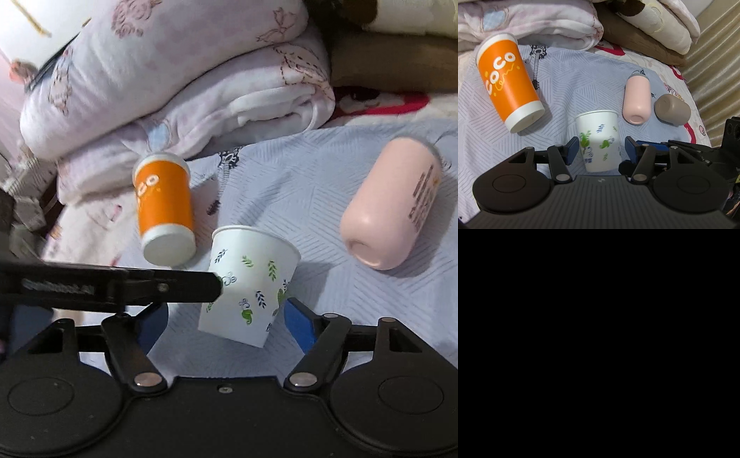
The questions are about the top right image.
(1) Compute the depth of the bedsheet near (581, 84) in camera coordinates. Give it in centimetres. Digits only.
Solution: 26.8
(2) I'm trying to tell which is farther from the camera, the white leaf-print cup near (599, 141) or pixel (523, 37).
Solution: pixel (523, 37)
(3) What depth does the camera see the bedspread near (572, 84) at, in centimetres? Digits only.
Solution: 25.5
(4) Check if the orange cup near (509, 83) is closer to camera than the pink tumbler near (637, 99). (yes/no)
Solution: Yes
